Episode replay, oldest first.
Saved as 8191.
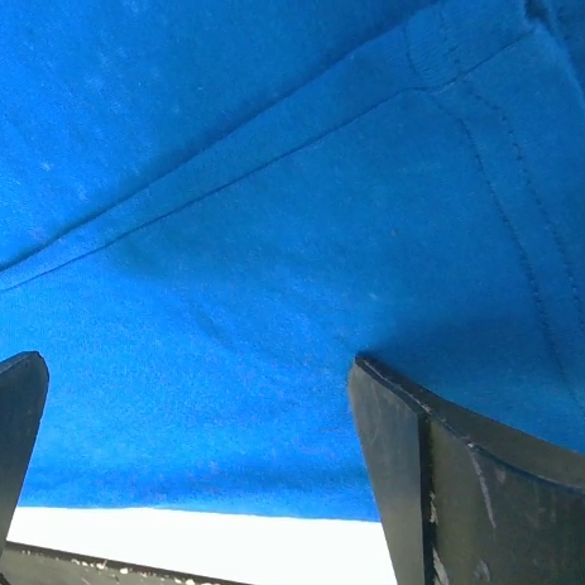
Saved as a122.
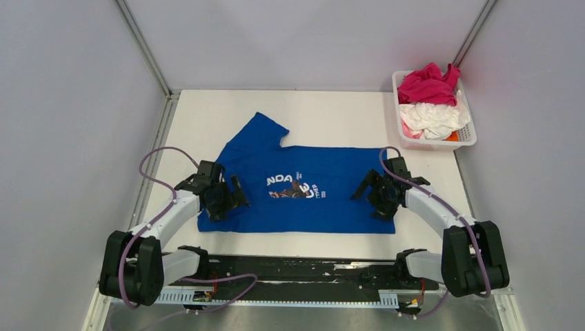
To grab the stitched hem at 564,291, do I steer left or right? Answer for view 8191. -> Right.
